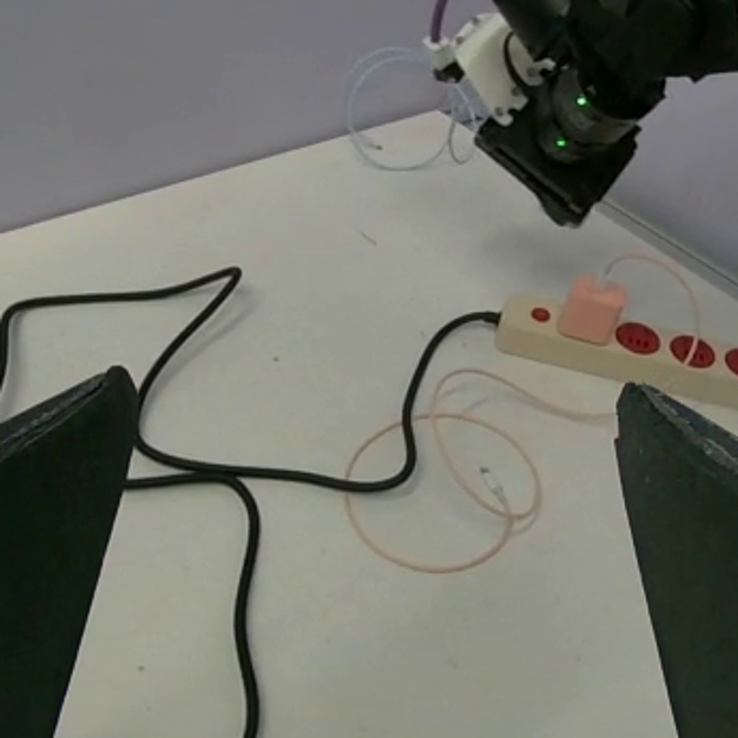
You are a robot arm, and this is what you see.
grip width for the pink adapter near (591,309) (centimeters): 4.3
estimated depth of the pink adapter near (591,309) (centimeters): 65.3
